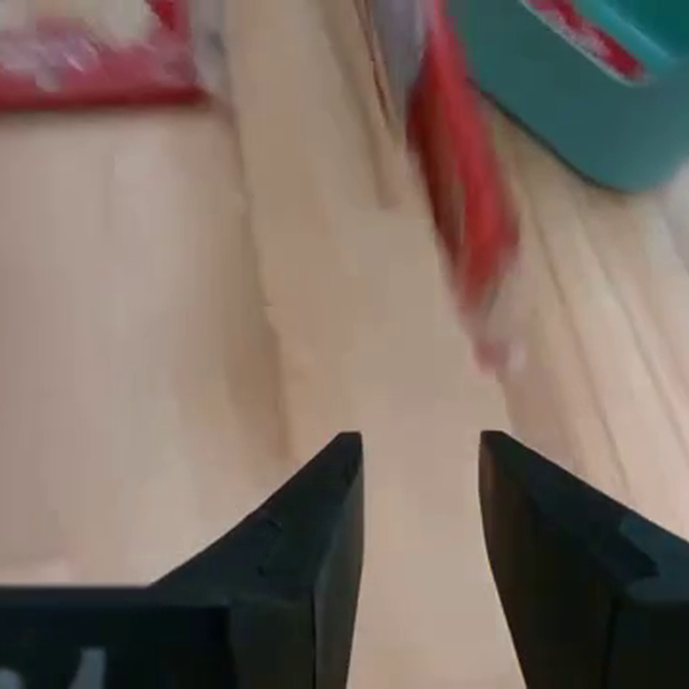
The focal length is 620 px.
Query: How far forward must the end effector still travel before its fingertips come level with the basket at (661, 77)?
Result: 9.5 inches
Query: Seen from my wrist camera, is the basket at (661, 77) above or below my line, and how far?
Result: up by 3.0 inches
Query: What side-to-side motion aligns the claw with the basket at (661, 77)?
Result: right by 5.4 inches
